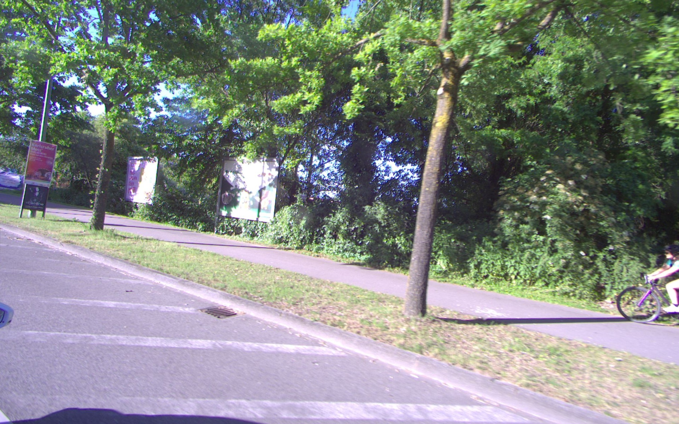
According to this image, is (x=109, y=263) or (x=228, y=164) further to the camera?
(x=228, y=164)

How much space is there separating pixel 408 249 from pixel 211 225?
38.9 feet

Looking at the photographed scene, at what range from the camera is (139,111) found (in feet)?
24.8

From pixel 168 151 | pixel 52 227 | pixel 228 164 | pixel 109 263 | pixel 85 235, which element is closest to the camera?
pixel 109 263

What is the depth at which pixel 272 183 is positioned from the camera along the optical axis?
15.8m

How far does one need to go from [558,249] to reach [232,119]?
907cm

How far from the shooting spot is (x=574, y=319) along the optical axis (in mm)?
6860

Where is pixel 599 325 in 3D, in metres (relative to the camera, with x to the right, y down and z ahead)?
(4.90, 1.89, 6.60)

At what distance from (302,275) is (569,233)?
22.1ft

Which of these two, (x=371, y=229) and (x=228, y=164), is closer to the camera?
(x=371, y=229)

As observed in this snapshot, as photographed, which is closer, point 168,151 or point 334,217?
point 334,217

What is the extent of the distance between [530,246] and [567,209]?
128cm

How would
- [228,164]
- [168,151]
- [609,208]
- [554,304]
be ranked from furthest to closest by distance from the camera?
1. [228,164]
2. [168,151]
3. [609,208]
4. [554,304]

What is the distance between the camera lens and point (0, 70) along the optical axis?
13750 mm

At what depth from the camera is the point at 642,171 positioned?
9818mm

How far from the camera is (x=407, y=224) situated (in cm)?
1187

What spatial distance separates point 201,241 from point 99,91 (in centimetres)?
538

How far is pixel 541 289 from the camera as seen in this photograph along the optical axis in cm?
902

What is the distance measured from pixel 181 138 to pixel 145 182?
24.2ft

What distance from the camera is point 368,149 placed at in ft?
43.7

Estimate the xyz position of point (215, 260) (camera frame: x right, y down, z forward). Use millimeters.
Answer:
(-3157, 942, 8784)

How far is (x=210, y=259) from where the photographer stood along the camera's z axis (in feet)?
28.8

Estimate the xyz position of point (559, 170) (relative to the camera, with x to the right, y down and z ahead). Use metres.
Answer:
(5.83, -1.30, 9.29)
